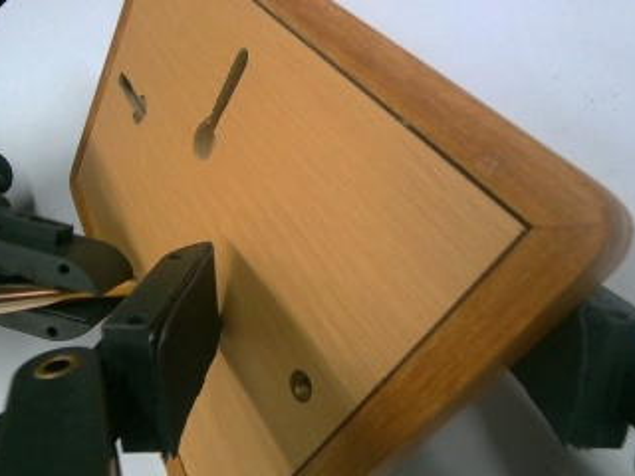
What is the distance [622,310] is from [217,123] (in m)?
0.092

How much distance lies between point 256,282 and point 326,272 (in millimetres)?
20

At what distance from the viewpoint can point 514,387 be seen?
0.116 metres

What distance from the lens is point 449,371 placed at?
0.075 m

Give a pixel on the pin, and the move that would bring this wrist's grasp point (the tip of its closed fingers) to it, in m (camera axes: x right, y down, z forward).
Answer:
[34,294], offset (-0.090, 0.010, 0.011)

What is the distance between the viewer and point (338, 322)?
0.090m

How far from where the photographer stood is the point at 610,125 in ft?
0.416

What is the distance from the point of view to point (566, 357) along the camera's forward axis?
0.225 feet

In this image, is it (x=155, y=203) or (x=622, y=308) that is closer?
(x=622, y=308)

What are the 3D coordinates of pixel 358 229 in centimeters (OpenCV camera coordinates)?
(0.8, -0.2, 8.8)

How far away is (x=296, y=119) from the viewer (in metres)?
0.101

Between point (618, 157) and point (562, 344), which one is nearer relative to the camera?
point (562, 344)

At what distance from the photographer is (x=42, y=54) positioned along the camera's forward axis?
29.5 cm

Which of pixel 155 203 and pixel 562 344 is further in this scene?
pixel 155 203

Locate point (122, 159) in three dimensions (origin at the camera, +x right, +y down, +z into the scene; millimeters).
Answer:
(-75, -30, 165)

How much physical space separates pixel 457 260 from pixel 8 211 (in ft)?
0.430

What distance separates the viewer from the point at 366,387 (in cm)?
8.6

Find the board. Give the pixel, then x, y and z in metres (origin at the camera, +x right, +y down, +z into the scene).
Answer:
(342, 199), at (0.005, -0.008, 0.091)

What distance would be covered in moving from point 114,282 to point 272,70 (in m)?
0.084
